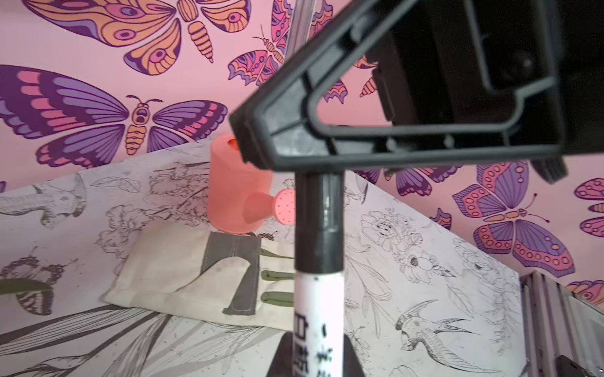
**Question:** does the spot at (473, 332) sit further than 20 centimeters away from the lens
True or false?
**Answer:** true

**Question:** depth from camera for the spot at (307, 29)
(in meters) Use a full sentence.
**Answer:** From the viewpoint of this photo, the spot at (307, 29) is 0.670 meters away.

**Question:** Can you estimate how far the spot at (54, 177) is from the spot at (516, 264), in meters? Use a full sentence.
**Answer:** The direct distance between the spot at (516, 264) and the spot at (54, 177) works out to 0.895 meters.

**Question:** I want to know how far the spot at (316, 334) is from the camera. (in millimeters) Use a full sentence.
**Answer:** The depth of the spot at (316, 334) is 62 millimeters.

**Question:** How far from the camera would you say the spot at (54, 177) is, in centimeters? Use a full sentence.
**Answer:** The z-distance from the camera to the spot at (54, 177) is 42.8 centimeters.

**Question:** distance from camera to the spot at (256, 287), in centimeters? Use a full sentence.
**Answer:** The depth of the spot at (256, 287) is 34.8 centimeters.

